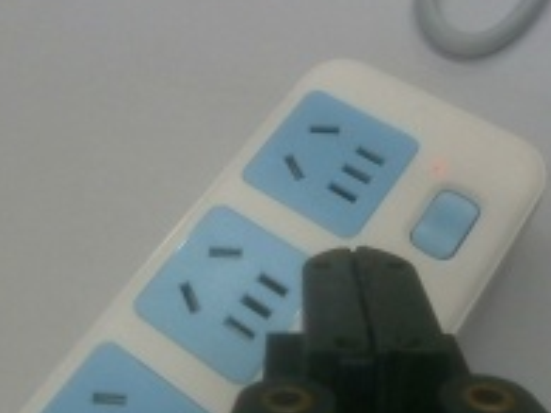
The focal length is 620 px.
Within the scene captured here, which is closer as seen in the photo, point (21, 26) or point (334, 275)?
point (334, 275)

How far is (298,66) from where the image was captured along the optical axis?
210 mm

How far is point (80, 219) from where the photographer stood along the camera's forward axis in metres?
0.190

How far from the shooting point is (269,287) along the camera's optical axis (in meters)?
0.141

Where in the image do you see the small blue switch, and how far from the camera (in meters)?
[445,222], 0.145 meters

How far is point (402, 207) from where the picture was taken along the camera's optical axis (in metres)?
0.147

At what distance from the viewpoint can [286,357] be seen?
8.4 cm

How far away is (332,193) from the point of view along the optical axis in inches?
5.95

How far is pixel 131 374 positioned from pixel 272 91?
108 millimetres

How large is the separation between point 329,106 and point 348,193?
1.08 inches

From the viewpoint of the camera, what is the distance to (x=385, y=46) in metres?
0.211

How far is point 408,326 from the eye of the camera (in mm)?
82

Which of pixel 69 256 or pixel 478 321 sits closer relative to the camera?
pixel 478 321

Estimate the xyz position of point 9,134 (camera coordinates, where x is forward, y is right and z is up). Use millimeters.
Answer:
(208, -87, 23)

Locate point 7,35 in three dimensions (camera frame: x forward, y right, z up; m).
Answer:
(0.229, -0.096, 0.061)

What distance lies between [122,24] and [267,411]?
18.9 centimetres

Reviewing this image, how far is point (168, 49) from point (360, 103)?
0.279 ft

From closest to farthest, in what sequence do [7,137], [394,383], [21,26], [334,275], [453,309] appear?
[394,383] < [334,275] < [453,309] < [7,137] < [21,26]
